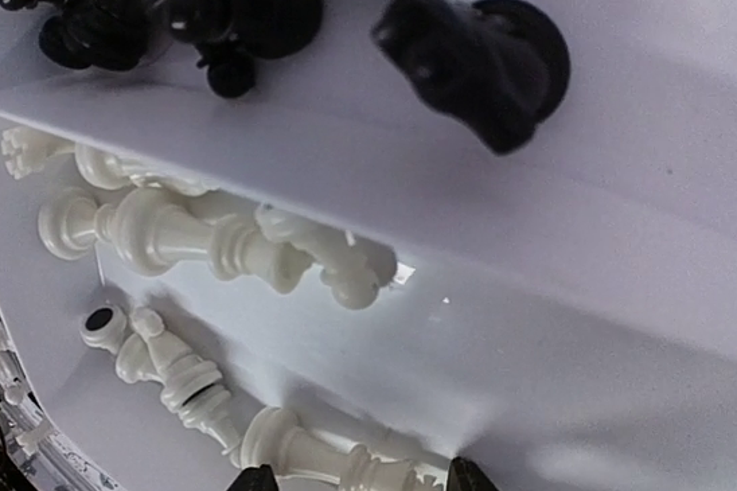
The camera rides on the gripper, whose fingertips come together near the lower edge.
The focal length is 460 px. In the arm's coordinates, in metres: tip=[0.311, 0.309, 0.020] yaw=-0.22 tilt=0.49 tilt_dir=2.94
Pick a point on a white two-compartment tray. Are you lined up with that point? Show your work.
White two-compartment tray: pixel (576, 338)
Going straight down, the gripper lands at: (362, 481)
Offset right in the image ≈ 0.035 m
Offset up in the image ≈ 0.045 m
Image right, in the arm's axes = (cos(yaw), sin(yaw)) = (cos(-0.22), sin(-0.22)) = (0.976, -0.218)
Image up, in the arm's axes = (-sin(yaw), cos(yaw)) = (0.218, 0.976)
Move = offset right · image right + offset up · image up = 0.035 · (0.976, -0.218) + 0.045 · (0.218, 0.976) = (0.044, 0.036) m
Target = tip + move = (0.311, 0.309) + (0.044, 0.036) = (0.355, 0.345) m
Length of the move = √(0.044² + 0.036²) = 0.057 m
Lined up (within 0.02 m)? 0.057 ≥ 0.02, so no
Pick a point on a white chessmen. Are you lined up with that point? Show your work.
White chessmen: pixel (277, 443)
Going straight down, the gripper lands at: (362, 481)
Offset right in the image ≈ -0.022 m
Offset up in the image ≈ 0.002 m
Image right, in the arm's axes = (cos(yaw), sin(yaw)) = (cos(-0.22), sin(-0.22)) = (0.976, -0.218)
Image up, in the arm's axes = (-sin(yaw), cos(yaw)) = (0.218, 0.976)
Move = offset right · image right + offset up · image up = -0.022 · (0.976, -0.218) + 0.002 · (0.218, 0.976) = (-0.021, 0.007) m
Target = tip + move = (0.311, 0.309) + (-0.021, 0.007) = (0.290, 0.316) m
Length of the move = √((-0.021)² + 0.007²) = 0.022 m
Lined up (within 0.02 m)? 0.022 ≥ 0.02, so no
